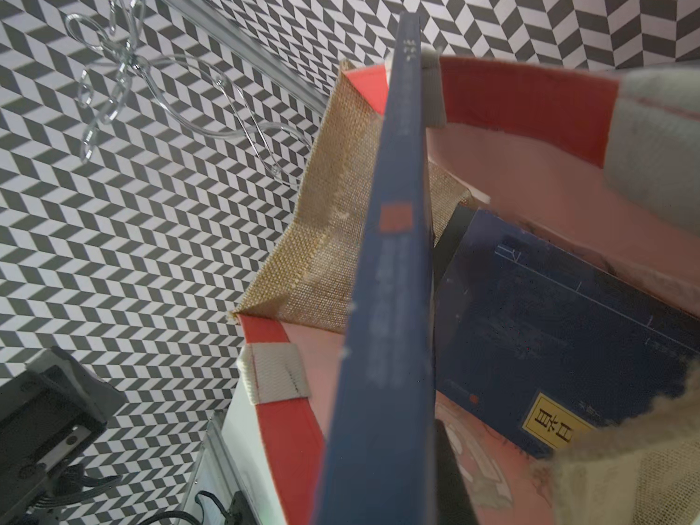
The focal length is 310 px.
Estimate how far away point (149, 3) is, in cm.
50.1
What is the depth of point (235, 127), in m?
0.631
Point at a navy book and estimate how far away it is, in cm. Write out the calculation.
Pixel: (559, 347)
Endpoints: (516, 445), (603, 271)
Span in the image = sqrt((603 - 516)^2 + (445 - 271)^2) = 195 px
Actual span: about 13.6 cm
Distance from the camera = focal length * actual span / span in the image = 310 * 13.6 / 195 = 21.6 cm
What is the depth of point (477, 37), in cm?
33.8
